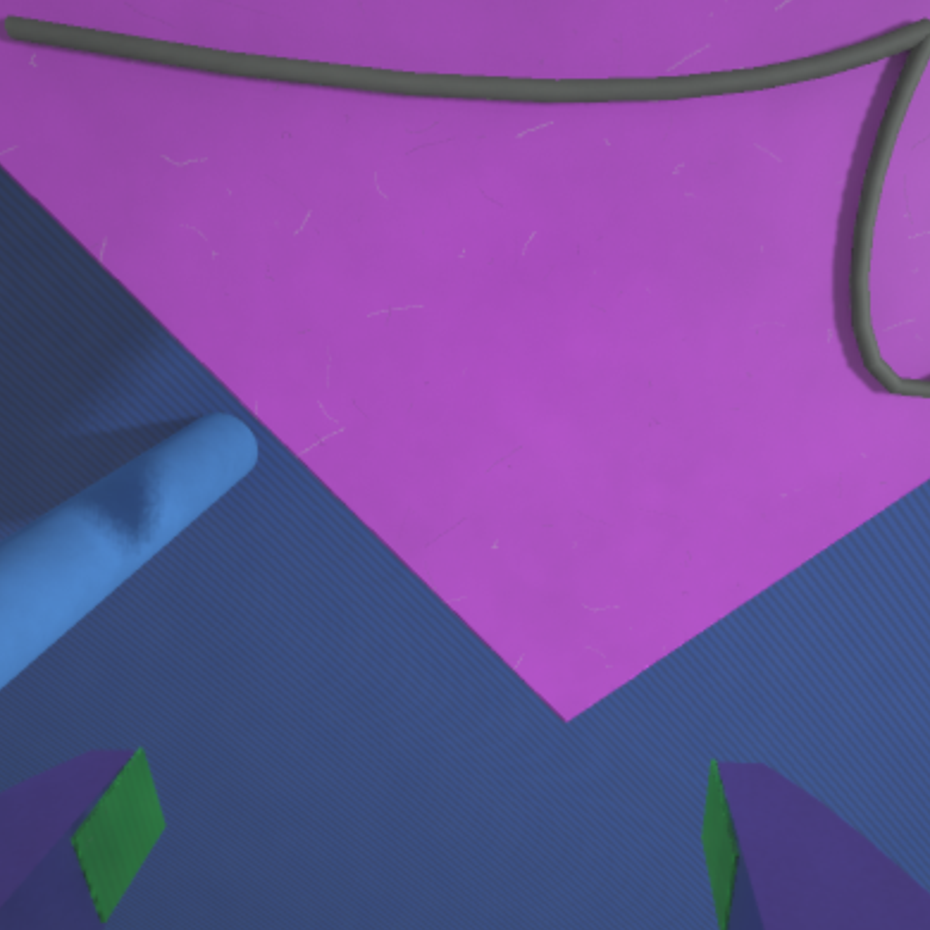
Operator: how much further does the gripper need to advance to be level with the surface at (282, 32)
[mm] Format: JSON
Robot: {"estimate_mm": 210}
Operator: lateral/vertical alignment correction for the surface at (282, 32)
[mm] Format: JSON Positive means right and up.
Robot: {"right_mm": -73, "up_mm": 124}
